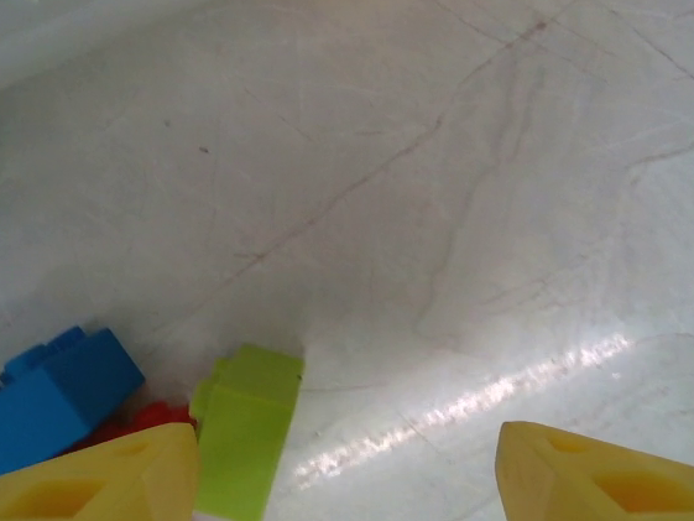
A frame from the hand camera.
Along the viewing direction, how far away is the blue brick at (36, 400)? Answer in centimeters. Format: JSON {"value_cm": 10.7}
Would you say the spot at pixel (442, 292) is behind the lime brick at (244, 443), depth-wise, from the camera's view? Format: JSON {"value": true}
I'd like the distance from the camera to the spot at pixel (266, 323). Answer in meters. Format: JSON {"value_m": 0.137}
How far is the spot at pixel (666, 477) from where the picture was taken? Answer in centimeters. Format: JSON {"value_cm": 6.8}
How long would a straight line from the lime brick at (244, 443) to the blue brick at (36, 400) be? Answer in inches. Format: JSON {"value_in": 1.9}
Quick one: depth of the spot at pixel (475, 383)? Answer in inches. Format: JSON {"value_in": 5.5}
